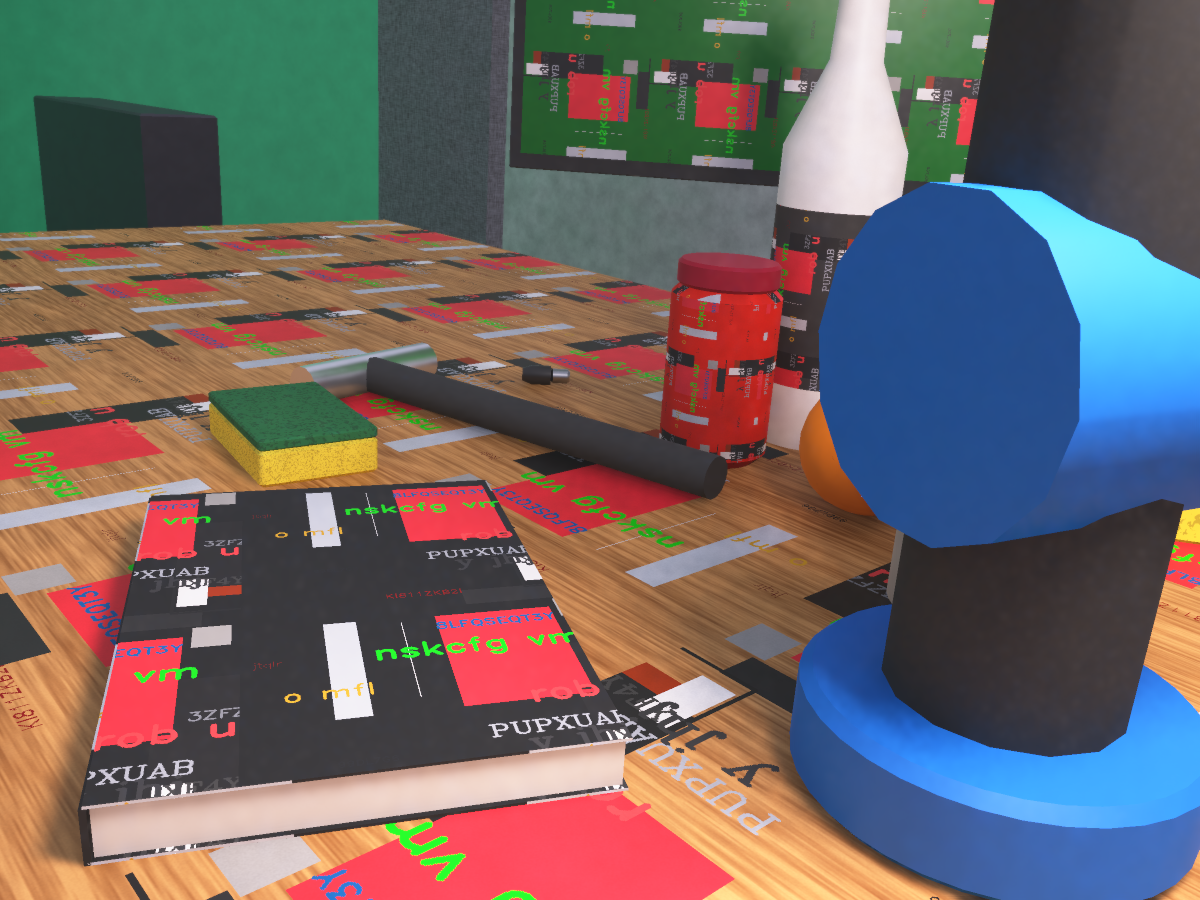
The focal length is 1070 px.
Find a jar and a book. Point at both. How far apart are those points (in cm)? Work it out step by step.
Jar: at (722, 354), depth ≈ 61.6 cm
Book: at (336, 672), depth ≈ 36.4 cm
Gap across the image ≈ 20.6 cm
Depth gap = 61.6 − 36.4 = 25.2 cm
Straight-line distance = √(gap across the image² + depth gap²) = √(20.6² + 25.2²) = 32.5 cm
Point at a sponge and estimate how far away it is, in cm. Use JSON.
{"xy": [292, 433], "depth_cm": 57.6}
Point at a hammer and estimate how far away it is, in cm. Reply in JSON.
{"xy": [517, 417], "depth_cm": 65.6}
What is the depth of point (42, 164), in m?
2.265
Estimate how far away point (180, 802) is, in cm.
30.2
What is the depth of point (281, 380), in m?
0.767
